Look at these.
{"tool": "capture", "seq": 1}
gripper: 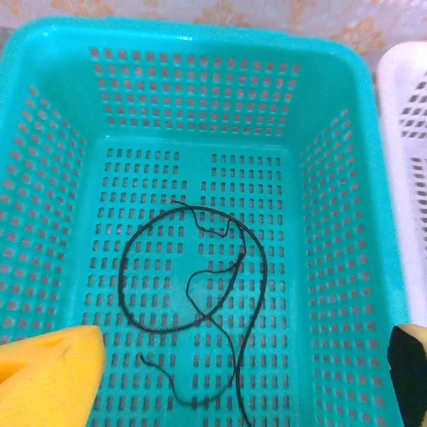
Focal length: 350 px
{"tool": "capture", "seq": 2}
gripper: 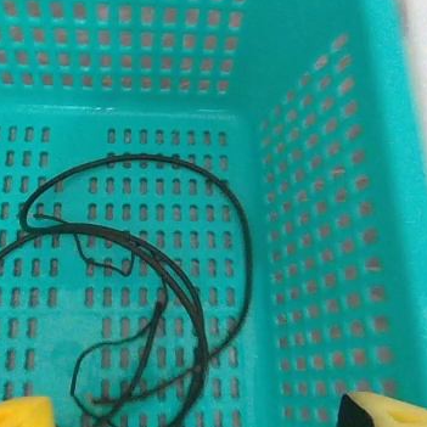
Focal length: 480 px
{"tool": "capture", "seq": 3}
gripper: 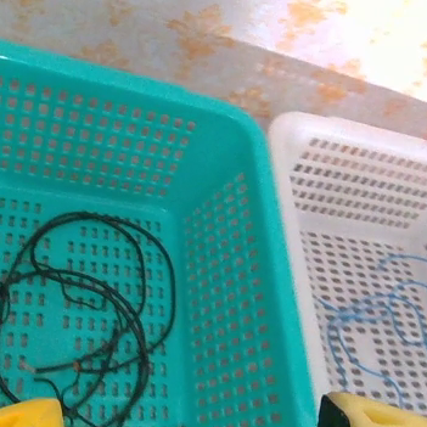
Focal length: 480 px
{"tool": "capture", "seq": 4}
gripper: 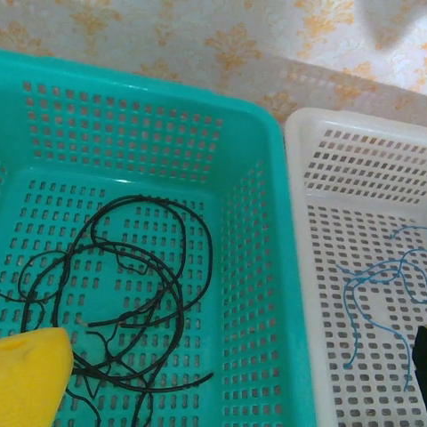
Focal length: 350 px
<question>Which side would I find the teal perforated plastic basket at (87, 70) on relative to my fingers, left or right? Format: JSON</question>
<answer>{"value": "left"}</answer>
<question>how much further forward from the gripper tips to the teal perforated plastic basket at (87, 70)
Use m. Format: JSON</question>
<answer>{"value_m": 0.230}</answer>
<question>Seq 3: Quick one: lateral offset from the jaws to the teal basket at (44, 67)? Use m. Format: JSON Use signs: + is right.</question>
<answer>{"right_m": -0.096}</answer>
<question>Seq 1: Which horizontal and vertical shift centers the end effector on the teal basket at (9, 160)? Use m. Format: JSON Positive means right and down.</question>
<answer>{"right_m": -0.150, "down_m": -0.006}</answer>
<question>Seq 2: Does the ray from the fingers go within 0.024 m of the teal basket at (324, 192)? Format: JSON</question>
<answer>{"value": false}</answer>
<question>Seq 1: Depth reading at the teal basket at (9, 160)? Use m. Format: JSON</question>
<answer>{"value_m": 0.224}</answer>
